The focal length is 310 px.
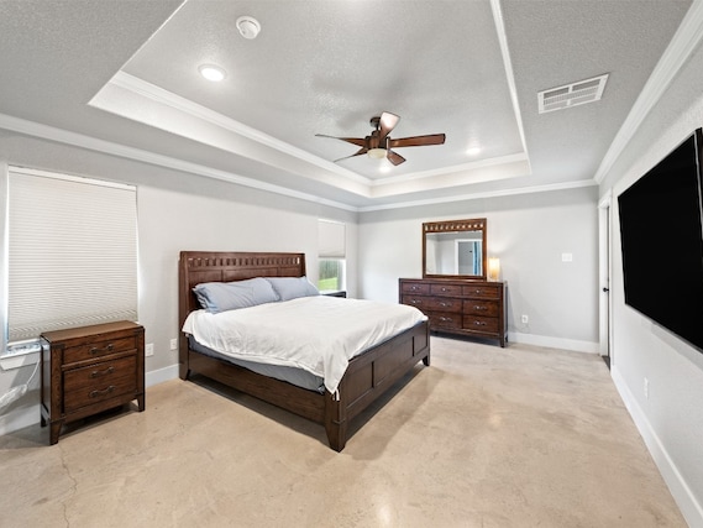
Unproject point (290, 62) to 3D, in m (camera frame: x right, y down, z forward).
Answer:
(-0.44, -1.45, 2.22)

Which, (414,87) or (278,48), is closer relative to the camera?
(278,48)

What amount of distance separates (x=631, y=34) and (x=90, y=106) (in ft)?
11.2

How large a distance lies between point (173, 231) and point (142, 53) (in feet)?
6.05

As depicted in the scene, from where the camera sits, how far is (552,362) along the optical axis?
13.6 ft

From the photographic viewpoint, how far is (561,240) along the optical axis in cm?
479

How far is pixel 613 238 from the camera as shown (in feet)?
11.0

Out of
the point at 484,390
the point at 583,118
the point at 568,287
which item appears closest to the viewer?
the point at 583,118

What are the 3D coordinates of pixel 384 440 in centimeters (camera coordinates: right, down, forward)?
(24, 133, 235)

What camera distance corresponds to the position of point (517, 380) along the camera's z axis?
11.6 feet

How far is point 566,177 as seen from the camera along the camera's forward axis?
4414 millimetres

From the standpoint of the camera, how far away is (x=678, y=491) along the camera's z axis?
181 centimetres

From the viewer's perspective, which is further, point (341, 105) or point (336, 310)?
point (336, 310)

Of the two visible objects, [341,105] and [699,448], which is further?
[341,105]

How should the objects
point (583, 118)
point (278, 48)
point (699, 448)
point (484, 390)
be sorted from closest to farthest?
point (699, 448) < point (278, 48) < point (583, 118) < point (484, 390)

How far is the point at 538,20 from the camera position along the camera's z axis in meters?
1.52

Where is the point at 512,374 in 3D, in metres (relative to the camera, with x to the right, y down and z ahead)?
(1.85, 1.28, 3.71)

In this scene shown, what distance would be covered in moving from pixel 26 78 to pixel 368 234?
17.7 ft

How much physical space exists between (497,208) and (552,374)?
2665 millimetres

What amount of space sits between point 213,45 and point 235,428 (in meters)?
2.82

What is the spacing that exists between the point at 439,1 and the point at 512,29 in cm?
45

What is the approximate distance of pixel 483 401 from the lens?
3019mm

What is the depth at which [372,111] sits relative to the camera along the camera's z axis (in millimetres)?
2970
